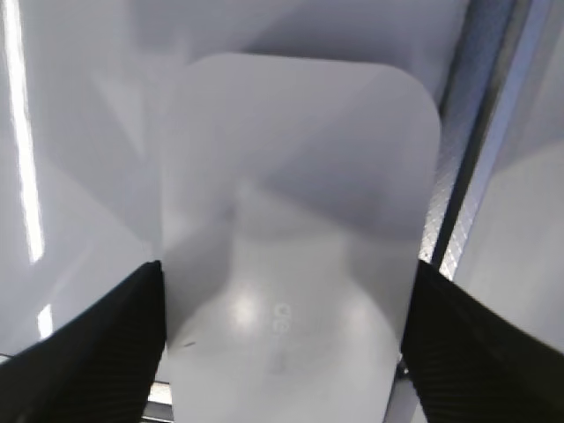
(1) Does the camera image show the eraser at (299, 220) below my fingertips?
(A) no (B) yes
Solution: (A)
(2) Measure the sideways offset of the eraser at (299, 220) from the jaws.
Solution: right: 0.4 centimetres
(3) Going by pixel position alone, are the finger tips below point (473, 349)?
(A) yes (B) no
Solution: (B)
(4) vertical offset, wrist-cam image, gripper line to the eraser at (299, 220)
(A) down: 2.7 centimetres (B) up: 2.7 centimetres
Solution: (B)
